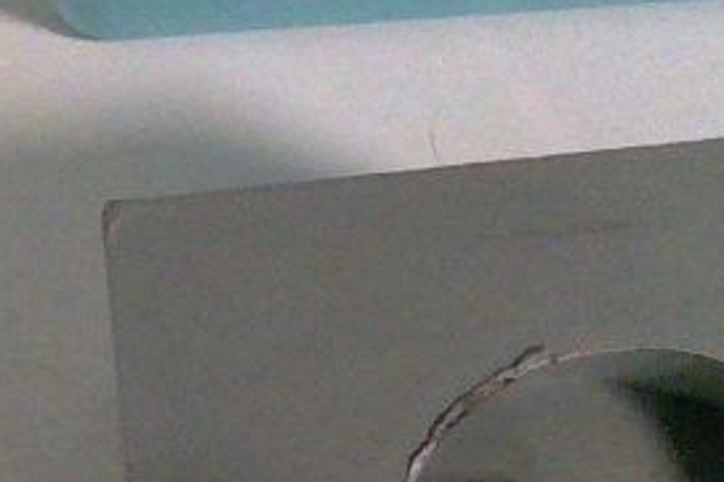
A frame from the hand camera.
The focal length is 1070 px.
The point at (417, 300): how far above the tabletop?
It's 82 millimeters up.

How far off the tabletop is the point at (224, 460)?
It's 82 millimeters up.

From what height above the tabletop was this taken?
It's 175 millimeters up.

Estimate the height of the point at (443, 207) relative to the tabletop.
Its height is 82 millimeters.

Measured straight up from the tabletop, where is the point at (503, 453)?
Its height is 71 millimeters.

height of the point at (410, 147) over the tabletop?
It's 0 millimeters up.

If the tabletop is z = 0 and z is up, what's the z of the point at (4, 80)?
Its height is 0 millimeters.

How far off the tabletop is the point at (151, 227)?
Its height is 81 millimeters.

